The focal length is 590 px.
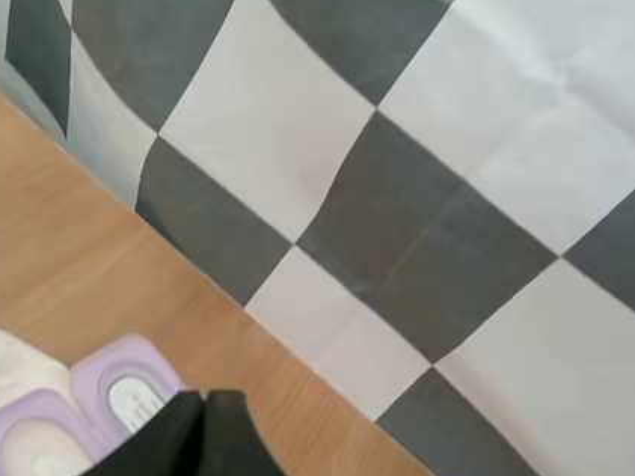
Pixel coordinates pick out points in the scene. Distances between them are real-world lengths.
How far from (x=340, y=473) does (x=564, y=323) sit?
8.39 inches

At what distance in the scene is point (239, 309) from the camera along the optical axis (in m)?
0.542

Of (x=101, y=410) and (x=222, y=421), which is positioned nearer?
(x=222, y=421)

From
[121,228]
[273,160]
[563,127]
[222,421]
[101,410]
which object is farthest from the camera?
[121,228]

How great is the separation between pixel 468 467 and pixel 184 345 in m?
0.266

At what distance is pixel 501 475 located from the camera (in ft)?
1.618

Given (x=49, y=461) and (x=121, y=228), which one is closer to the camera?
(x=49, y=461)

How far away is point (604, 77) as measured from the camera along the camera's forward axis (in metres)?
0.354

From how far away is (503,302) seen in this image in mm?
428

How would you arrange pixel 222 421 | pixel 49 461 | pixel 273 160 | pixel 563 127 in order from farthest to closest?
1. pixel 273 160
2. pixel 563 127
3. pixel 49 461
4. pixel 222 421

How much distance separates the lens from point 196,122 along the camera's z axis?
0.510 m

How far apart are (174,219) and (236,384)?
170 mm

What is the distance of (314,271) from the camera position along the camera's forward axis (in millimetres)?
515

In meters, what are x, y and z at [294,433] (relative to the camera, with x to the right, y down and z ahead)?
(-0.019, 0.162, 0.480)

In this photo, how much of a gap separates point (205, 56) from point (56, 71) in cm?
18.8

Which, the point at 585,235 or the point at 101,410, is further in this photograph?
the point at 585,235

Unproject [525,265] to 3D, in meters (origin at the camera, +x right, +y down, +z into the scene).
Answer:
(0.141, 0.019, 0.409)

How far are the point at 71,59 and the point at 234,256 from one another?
25.0 cm

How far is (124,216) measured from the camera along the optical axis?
1.798 feet

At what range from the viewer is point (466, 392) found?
18.91 inches

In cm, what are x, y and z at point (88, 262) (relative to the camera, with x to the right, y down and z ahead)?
(-19.8, 2.1, 49.1)

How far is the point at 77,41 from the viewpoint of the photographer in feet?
1.772

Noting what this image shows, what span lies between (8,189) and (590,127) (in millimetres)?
459
